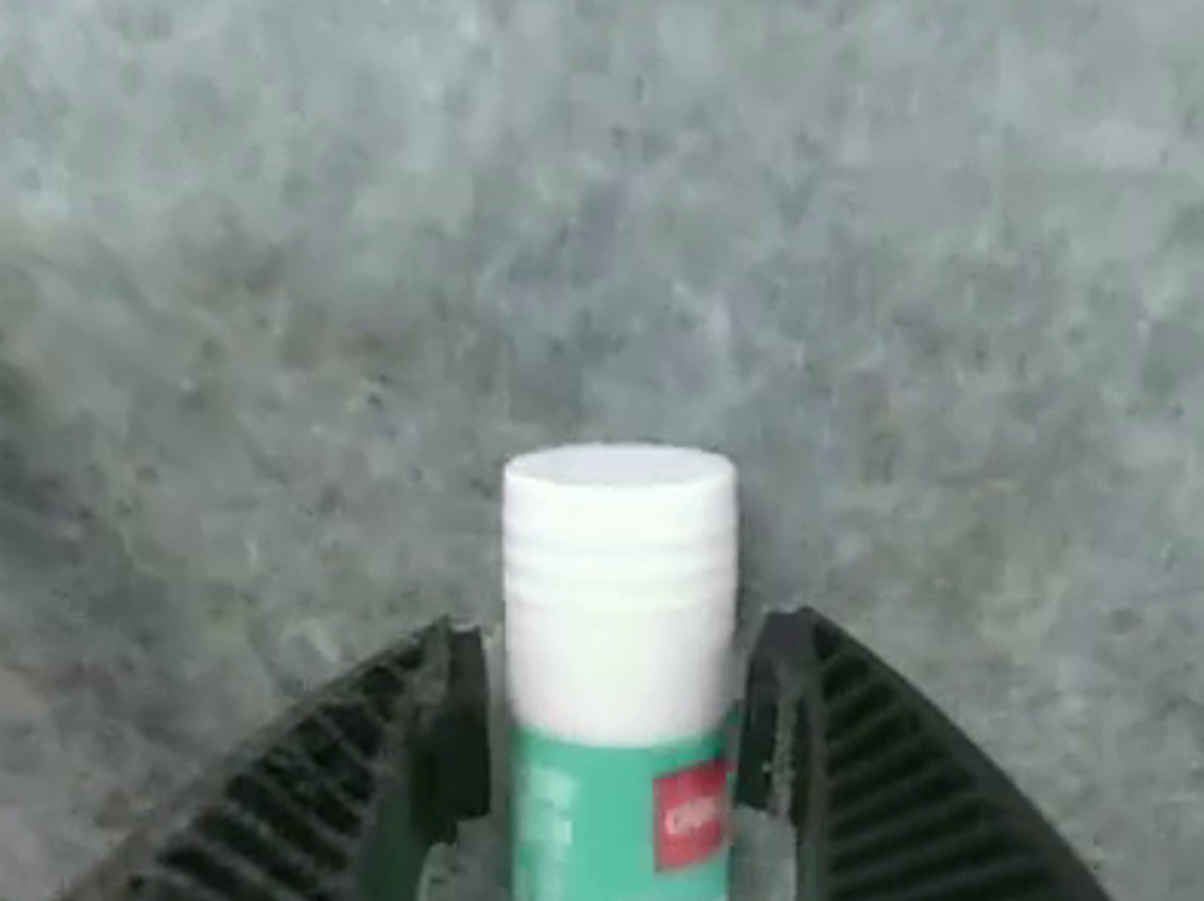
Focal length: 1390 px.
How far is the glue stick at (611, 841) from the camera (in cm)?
12.2
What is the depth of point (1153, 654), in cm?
12.8
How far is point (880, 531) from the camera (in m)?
0.13
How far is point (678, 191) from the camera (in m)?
0.12
